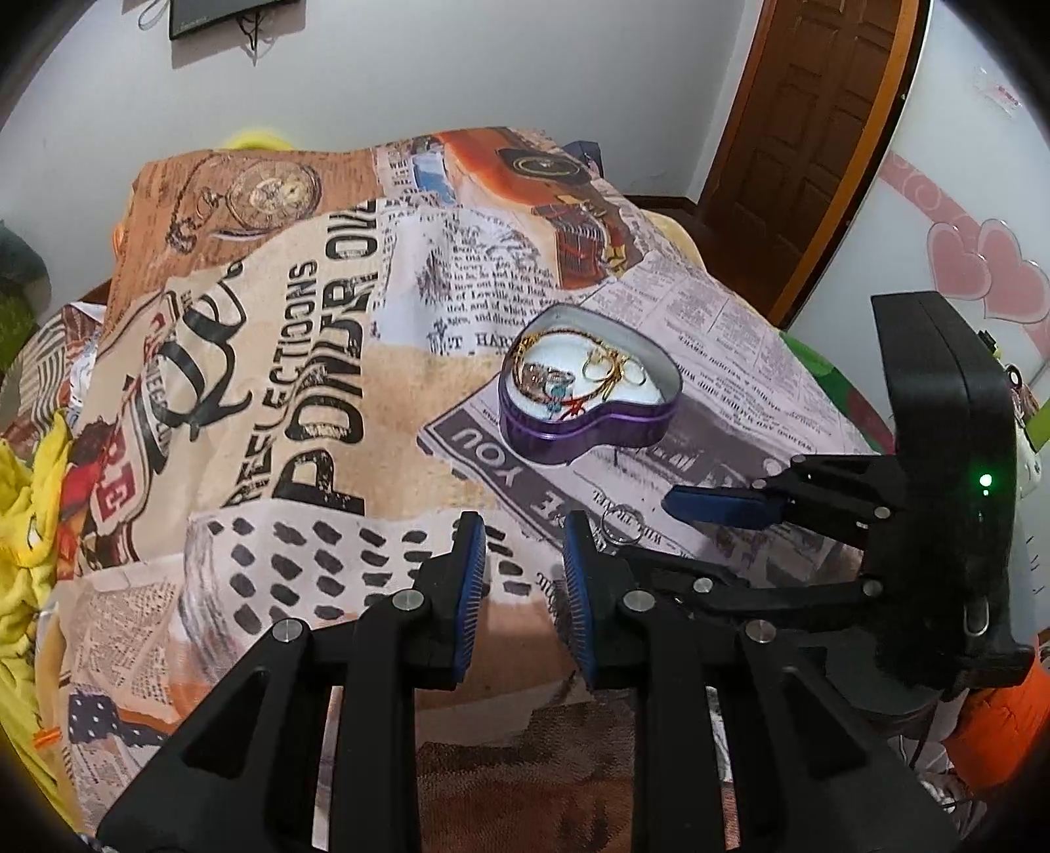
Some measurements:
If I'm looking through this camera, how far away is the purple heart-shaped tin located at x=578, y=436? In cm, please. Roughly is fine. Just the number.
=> 20
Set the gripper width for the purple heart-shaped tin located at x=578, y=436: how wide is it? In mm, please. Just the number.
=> 97
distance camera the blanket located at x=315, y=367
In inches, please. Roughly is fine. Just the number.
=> 7
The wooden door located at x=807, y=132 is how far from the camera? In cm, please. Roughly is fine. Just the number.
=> 109
